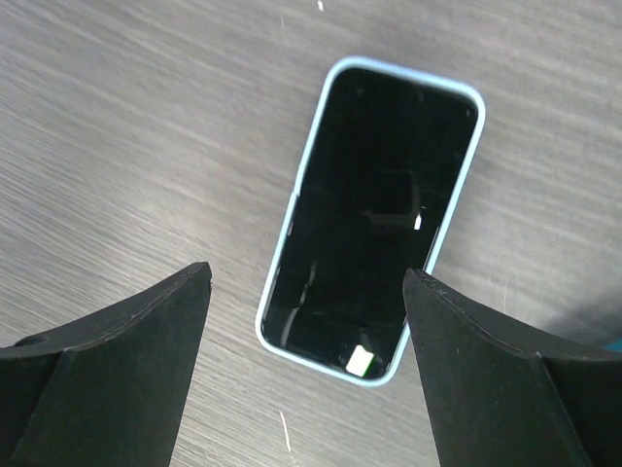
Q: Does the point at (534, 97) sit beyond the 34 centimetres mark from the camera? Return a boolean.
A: False
